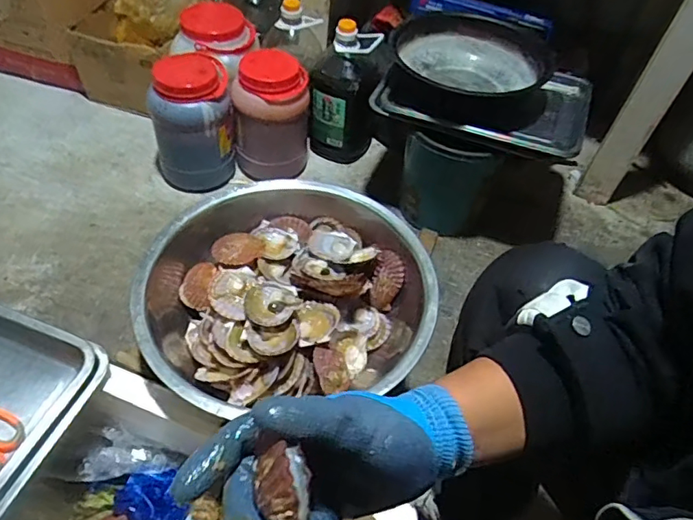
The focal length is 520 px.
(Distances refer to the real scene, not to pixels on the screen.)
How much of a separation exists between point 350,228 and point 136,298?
1.073 feet

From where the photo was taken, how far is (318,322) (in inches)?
27.41

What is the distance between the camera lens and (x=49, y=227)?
3.848 feet

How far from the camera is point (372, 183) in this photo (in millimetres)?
1211

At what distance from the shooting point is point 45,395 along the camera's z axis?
2.099 ft

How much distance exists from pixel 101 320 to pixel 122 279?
108mm

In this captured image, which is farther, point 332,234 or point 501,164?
point 501,164

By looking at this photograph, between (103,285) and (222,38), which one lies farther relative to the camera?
(222,38)

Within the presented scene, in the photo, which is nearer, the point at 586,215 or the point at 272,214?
the point at 272,214

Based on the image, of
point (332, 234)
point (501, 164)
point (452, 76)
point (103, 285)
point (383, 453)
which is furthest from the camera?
point (501, 164)

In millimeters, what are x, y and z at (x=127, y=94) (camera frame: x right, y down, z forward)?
(-594, -450, 1426)

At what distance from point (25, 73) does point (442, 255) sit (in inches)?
51.67

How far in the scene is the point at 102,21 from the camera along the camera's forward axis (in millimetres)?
1391

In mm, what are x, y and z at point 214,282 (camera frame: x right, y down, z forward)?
(-174, 29, 690)

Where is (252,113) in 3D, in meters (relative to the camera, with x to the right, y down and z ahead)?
(-0.215, -0.336, 1.204)

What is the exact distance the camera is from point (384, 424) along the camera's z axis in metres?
0.327

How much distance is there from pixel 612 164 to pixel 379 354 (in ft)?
3.240

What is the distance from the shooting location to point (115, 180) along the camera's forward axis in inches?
51.14

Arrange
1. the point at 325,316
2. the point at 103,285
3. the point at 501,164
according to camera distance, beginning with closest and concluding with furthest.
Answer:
the point at 325,316 → the point at 103,285 → the point at 501,164

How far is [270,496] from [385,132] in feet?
3.929

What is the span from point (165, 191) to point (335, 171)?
433 millimetres

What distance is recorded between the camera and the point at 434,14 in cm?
124.9

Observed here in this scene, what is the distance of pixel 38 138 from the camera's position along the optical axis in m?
1.382
